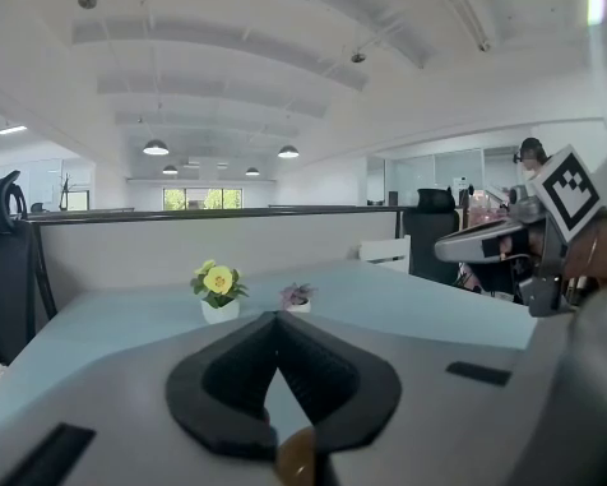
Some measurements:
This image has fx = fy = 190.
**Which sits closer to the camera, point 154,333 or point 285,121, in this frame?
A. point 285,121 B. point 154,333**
B

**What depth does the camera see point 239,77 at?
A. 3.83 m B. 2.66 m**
B

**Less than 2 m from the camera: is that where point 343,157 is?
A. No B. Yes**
A

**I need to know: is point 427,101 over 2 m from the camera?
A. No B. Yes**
B

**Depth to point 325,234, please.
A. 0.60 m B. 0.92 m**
B

